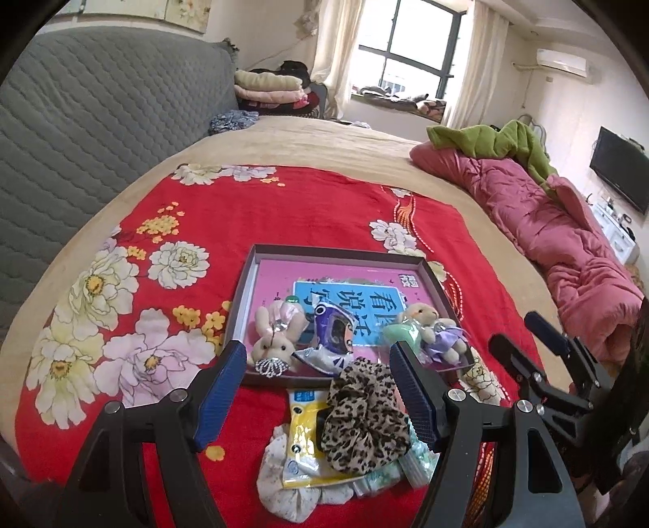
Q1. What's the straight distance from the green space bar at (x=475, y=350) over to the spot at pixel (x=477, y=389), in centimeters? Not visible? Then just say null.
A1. null

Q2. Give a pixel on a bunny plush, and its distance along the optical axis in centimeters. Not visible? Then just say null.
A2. (x=276, y=337), 25.6 cm

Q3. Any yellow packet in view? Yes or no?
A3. Yes

